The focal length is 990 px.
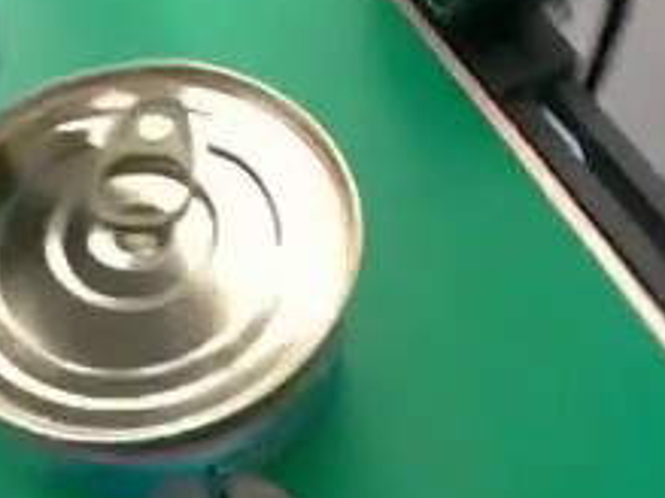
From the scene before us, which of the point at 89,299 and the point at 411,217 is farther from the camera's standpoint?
the point at 411,217

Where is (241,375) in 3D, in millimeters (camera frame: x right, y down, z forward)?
(-15, 21, 162)

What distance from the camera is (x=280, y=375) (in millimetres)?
162

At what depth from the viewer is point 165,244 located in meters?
0.176

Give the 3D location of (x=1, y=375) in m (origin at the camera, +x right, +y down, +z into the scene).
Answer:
(-0.057, 0.021, 0.161)

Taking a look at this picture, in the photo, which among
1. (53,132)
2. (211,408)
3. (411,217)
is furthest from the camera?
(411,217)

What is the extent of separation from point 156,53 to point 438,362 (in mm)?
114

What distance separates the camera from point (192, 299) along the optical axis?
6.70 inches

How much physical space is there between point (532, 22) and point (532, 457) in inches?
4.57

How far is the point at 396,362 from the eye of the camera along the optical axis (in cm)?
21.5

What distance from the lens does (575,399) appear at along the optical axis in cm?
21.2

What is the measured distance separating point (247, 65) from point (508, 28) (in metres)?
0.065

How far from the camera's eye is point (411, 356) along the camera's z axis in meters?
0.216

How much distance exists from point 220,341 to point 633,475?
90 mm

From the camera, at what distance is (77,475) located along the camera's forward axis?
19.7 cm

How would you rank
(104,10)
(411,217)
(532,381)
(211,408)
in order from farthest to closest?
(104,10), (411,217), (532,381), (211,408)

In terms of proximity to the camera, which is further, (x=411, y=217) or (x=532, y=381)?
(x=411, y=217)

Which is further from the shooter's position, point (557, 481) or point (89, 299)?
point (557, 481)

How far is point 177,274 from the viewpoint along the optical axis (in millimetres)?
173

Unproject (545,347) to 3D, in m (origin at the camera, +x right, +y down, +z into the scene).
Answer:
(0.043, 0.021, 0.218)

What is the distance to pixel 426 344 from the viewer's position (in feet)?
0.713

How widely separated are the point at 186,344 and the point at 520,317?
0.085 metres

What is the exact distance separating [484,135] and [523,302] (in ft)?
0.153
